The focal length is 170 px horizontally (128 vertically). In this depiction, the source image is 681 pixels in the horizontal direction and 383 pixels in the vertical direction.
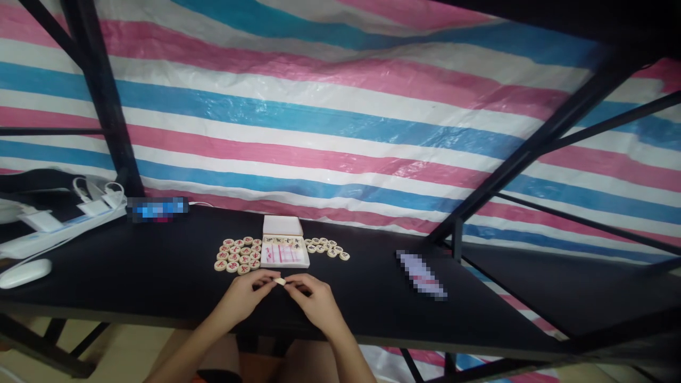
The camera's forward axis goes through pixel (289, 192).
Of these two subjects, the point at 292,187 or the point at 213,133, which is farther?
the point at 292,187

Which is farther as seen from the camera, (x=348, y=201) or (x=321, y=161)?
(x=348, y=201)

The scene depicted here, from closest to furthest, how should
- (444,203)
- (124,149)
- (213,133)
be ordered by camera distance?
(213,133) < (124,149) < (444,203)

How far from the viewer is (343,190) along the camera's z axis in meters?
0.563

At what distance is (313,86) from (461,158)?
19.25 inches

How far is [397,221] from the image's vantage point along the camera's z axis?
66.7 centimetres

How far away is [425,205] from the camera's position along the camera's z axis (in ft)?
1.899

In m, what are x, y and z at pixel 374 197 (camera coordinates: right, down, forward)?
(0.283, 0.021, 0.561)

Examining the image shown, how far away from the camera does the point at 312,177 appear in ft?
1.728

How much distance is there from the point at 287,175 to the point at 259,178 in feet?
0.298

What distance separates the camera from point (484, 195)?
559 mm

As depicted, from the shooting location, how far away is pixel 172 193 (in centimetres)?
59.0

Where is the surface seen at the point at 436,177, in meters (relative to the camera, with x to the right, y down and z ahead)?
(0.450, -0.061, 0.516)

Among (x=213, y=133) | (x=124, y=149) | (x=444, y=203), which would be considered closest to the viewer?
(x=213, y=133)

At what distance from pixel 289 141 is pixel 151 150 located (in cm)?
41.1

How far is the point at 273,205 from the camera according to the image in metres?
0.621

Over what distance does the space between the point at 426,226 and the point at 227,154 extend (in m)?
0.805

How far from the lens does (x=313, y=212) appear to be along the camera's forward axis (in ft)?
2.031

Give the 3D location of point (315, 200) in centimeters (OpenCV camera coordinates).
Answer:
(9.3, 3.9, 58.5)

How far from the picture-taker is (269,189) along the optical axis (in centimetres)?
56.8

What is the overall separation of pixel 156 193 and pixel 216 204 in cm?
20.0

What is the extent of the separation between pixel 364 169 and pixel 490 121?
0.331 m

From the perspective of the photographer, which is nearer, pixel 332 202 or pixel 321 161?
pixel 321 161
